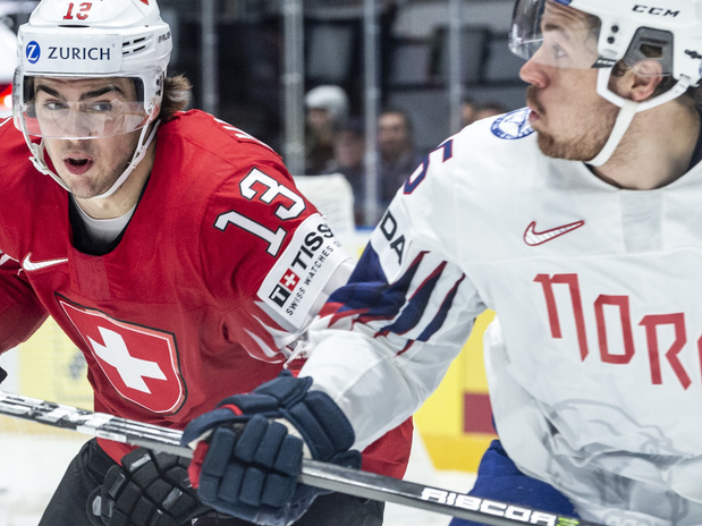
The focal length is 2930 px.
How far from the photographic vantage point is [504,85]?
10.6 m

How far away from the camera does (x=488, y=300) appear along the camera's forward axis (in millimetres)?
3604

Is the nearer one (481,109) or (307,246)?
(307,246)

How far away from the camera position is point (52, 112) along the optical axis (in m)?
4.28

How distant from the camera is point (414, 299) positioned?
357 centimetres

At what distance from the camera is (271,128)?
12135 mm

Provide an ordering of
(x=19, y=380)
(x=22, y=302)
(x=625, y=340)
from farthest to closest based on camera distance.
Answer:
(x=19, y=380) > (x=22, y=302) > (x=625, y=340)

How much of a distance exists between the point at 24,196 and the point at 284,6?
23.3 feet

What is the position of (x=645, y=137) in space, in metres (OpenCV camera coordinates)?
(0.34, -0.15, 3.40)

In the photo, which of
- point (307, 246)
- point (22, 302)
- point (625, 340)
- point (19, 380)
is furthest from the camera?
point (19, 380)

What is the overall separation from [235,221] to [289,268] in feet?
0.33

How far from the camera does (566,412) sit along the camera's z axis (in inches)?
140

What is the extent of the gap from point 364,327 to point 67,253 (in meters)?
0.81

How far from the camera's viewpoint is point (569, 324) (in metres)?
3.44

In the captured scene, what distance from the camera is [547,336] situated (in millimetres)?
3495

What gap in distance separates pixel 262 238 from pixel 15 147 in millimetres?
651

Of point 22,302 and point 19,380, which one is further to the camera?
point 19,380

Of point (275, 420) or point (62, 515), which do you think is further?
point (62, 515)

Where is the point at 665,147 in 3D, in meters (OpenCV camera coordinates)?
(0.36, -0.13, 3.41)

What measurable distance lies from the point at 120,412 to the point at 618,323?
4.56 feet

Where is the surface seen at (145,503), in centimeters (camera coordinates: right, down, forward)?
(-29, 34, 417)

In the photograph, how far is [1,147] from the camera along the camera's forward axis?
458cm

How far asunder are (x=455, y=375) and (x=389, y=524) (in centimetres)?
157
